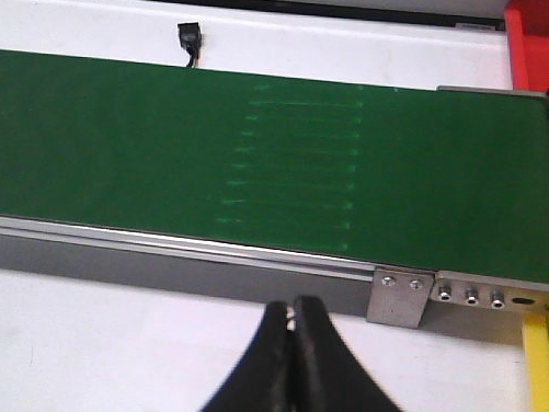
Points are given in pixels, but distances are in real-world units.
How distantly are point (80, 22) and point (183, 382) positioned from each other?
0.398 meters

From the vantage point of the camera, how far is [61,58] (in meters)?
0.417

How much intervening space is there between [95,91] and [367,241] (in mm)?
226

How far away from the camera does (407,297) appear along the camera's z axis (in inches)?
12.48

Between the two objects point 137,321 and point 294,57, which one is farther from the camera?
point 294,57

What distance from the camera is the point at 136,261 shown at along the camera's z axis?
345 mm

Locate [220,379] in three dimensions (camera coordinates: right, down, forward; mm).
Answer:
(-33, 108, 339)

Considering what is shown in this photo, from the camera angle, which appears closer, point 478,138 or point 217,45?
point 478,138

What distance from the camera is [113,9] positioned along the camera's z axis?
1.874ft

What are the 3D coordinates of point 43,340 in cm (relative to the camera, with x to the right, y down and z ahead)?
(-15.0, 8.7, 36.1)

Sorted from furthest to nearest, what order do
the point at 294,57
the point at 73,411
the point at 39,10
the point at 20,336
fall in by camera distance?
the point at 39,10, the point at 294,57, the point at 20,336, the point at 73,411

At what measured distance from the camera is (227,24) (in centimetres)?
54.9

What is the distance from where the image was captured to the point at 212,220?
12.73 inches

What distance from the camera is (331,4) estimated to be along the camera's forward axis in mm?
548

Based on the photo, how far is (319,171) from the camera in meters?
0.342

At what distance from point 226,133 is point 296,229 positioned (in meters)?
0.092

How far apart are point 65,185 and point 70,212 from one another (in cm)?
2.2

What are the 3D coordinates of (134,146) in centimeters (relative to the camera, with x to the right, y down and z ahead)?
(-9.3, -4.0, 36.1)

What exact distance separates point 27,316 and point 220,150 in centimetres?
17.1

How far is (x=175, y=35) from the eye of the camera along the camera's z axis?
542mm

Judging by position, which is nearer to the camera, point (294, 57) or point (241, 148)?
point (241, 148)

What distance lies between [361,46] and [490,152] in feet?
0.717

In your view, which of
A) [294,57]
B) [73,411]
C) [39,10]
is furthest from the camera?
[39,10]
